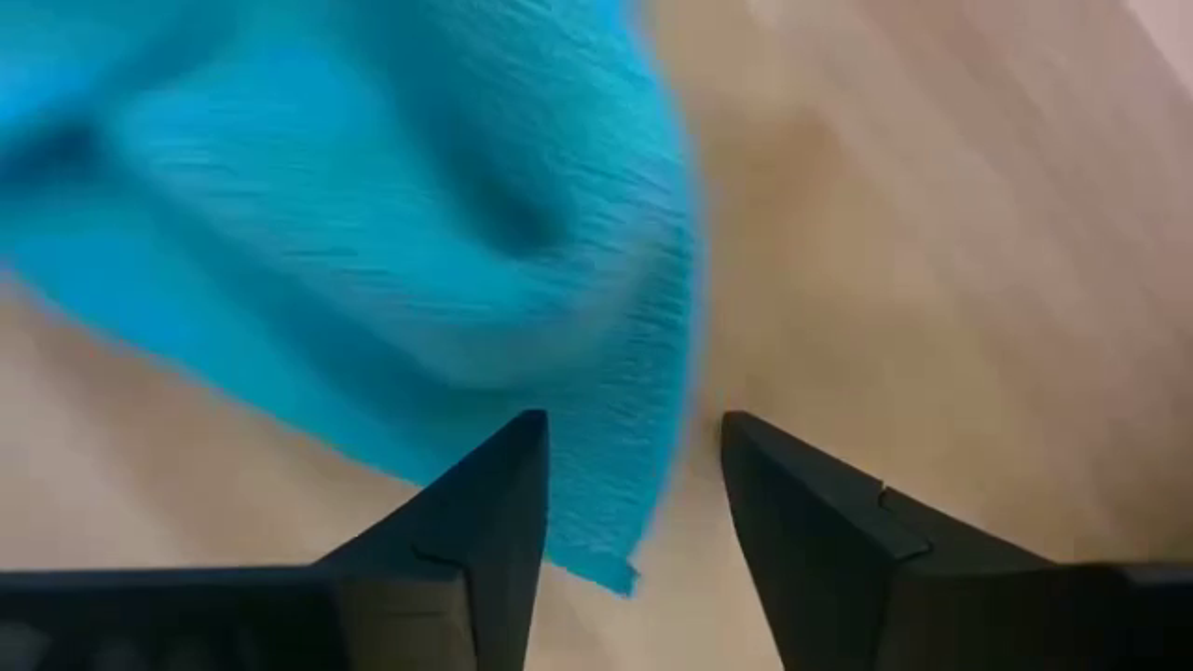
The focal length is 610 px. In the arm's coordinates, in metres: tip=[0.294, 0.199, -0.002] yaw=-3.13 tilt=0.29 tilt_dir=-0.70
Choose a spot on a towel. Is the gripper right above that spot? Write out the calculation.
Towel: at (625, 504)
Where the gripper would land: (657, 431)
Gap right in the picture ≈ -0.006 m
Gap up in the picture ≈ -0.015 m
Picture right, in the arm's axes = (cos(yaw), sin(yaw)) = (cos(-3.13), sin(-3.13)) = (-1.000, -0.012)
Picture up, in the arm's axes = (-sin(yaw), cos(yaw)) = (0.012, -1.000)
Move = gap right * picture right + gap up * picture up = -0.006 * (-1.000, -0.012) + (-0.015) * (0.012, -1.000) = (0.006, 0.015) m
Target = tip + move = (0.294, 0.199) + (0.006, 0.015) = (0.300, 0.214) m
Length of the move = sqrt(0.006^2 + 0.015^2) = 0.016 m
Lined up (within 0.02 m)? 0.016 < 0.02, so yes
